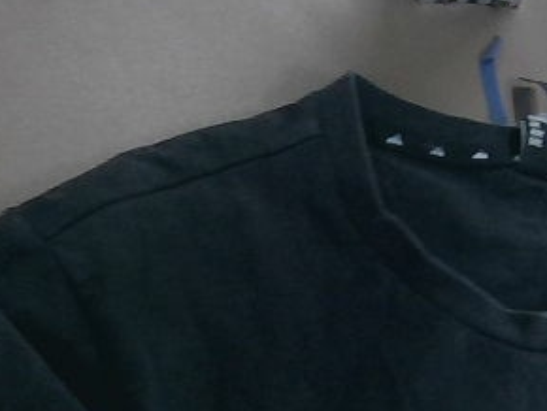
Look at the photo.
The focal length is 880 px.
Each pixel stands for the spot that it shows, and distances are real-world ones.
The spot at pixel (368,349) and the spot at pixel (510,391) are 63 mm apart.
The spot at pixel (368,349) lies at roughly 314 mm from the camera.
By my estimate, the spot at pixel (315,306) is 313 mm from the camera.
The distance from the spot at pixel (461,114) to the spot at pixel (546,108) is 54 mm.
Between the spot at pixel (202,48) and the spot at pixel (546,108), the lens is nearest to the spot at pixel (202,48).
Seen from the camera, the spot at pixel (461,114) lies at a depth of 395 mm.
